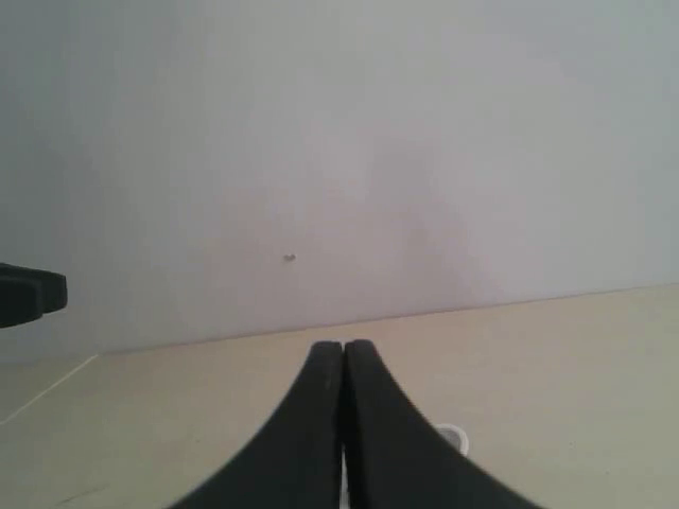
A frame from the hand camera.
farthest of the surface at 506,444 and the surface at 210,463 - the surface at 210,463
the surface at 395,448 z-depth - 7.5 centimeters
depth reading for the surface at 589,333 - 58.5 centimeters
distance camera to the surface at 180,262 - 85.0 centimeters
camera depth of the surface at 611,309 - 62.0 centimeters
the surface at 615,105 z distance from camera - 56.8 centimeters
